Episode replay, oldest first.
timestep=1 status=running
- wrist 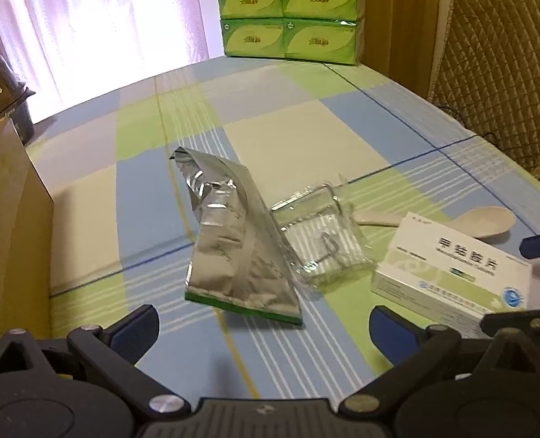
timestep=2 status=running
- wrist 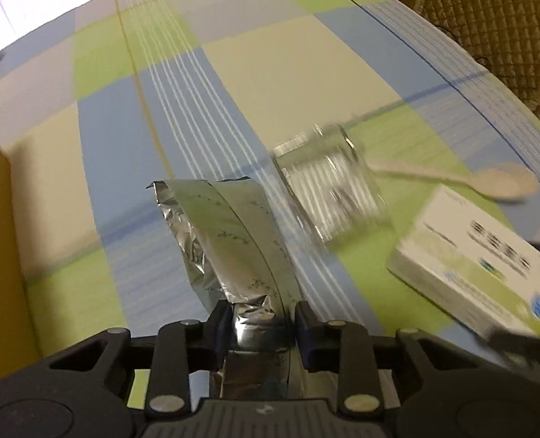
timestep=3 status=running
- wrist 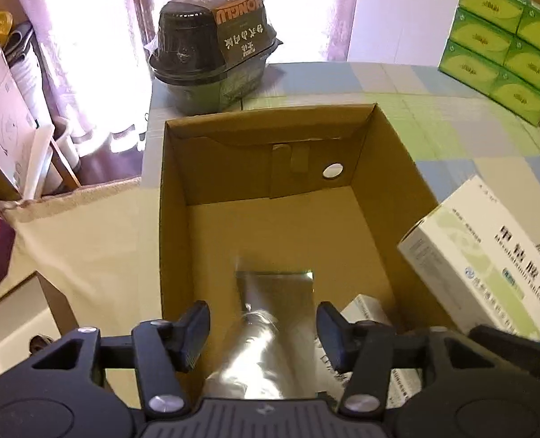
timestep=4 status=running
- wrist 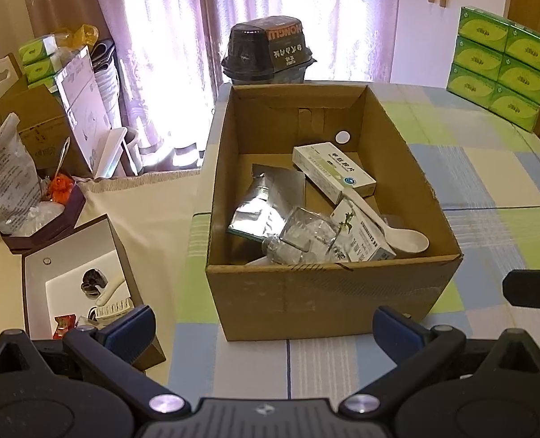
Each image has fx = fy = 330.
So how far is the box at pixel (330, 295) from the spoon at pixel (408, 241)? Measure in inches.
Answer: Approx. 4.5 inches
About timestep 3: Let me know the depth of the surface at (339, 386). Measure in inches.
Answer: Approx. 9.7 inches
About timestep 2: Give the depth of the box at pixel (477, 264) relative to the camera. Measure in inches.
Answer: Approx. 7.0 inches
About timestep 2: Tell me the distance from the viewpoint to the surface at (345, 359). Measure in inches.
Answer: Approx. 3.1 inches
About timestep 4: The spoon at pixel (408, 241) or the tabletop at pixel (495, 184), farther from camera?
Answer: The tabletop
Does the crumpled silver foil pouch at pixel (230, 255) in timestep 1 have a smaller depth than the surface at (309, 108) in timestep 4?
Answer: Yes
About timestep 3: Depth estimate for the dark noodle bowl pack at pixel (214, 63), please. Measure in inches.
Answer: Approx. 15.5 inches
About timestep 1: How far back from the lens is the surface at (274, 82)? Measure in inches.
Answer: Approx. 20.0 inches
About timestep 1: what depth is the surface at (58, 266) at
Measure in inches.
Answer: Approx. 11.0 inches
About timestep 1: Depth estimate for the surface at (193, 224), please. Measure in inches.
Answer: Approx. 12.0 inches
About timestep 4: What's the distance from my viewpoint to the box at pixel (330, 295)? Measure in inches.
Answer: Approx. 10.6 inches
